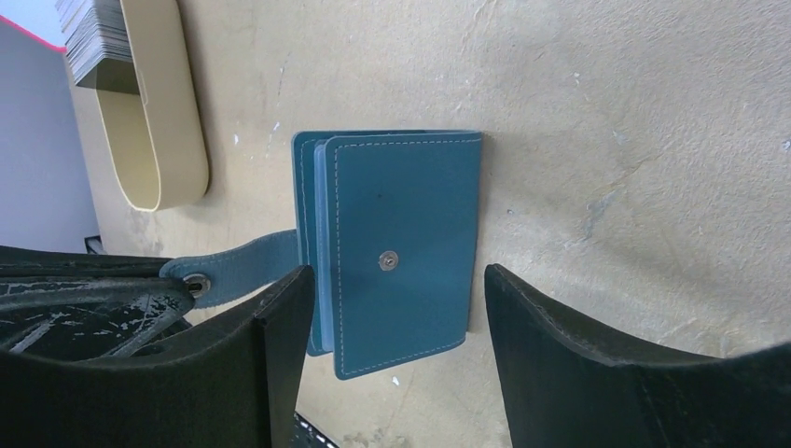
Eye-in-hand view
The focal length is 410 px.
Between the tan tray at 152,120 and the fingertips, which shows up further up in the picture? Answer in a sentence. In the picture, the tan tray at 152,120 appears further up.
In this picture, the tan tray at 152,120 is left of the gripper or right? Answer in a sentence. The tan tray at 152,120 lies to the gripper's left.
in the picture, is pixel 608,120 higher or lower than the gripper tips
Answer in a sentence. In the picture, pixel 608,120 appears higher than the gripper tips.
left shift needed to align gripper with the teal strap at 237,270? yes
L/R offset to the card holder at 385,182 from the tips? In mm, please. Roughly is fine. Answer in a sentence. Compared with the fingertips, the card holder at 385,182 sits off to the side by 5 mm left.
